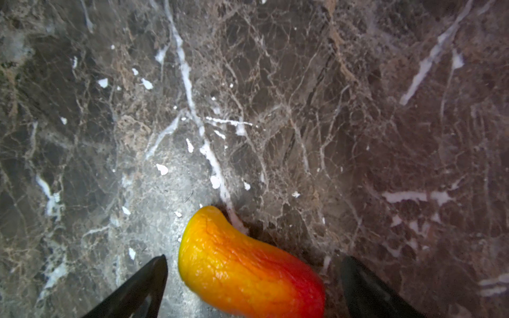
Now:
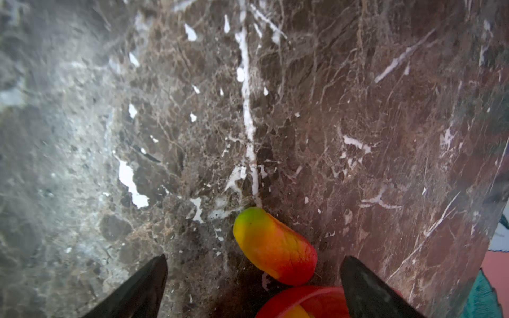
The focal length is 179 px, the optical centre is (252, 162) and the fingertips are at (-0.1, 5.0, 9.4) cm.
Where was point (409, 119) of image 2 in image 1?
out of view
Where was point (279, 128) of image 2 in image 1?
[277, 219]
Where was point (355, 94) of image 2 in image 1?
[375, 135]
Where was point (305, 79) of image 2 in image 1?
[290, 151]
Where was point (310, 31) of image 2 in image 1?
[276, 103]
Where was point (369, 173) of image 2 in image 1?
[469, 233]
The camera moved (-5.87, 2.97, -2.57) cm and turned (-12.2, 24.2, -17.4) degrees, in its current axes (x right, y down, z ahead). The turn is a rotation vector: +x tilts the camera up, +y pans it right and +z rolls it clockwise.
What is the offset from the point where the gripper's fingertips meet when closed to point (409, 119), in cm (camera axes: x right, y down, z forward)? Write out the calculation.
Match in image 1: out of view, so can't triangulate
Depth ≈ 18.5 cm
Right of the camera ≈ 16.4 cm
Down from the camera ≈ -4.2 cm
From the fingertips = (right, down, depth) - fingertips = (16.4, -4.2, 18.5) - (-0.1, 5.0, 9.4) = (16.5, -9.2, 9.1) cm
Between the fingers? no
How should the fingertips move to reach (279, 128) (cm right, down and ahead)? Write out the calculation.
Match in image 1: (277, 219)
Lens distortion: small
With the camera's turn undone = (277, 219) rotated by (12.2, -24.2, 17.4) degrees = (188, 174)
Parallax in x = 188 - 279 = -91 px
Pixels from centre = 188 - 252 = -64 px
Depth = (focal length × move right - pixels from centre × move ahead) / parallax = (179 × (-5.87) - (-64) × (-2.57)) / (-91) = (-1050.73 - 164.48) / (-91) = -1215.21 / (-91) = 13.4 cm
Right of the camera = (x - centre x) × depth / focal length = (279 - 252) × 13.4 / 179 = 2.0 cm
Down from the camera = (y - centre y) × depth / focal length = (128 - 162) × 13.4 / 179 = -2.5 cm
From the fingertips = (right, down, depth) - fingertips = (2.0, -2.5, 13.4) - (-0.1, 5.0, 9.4) = (2.1, -7.5, 4.0) cm
Between the fingers? no
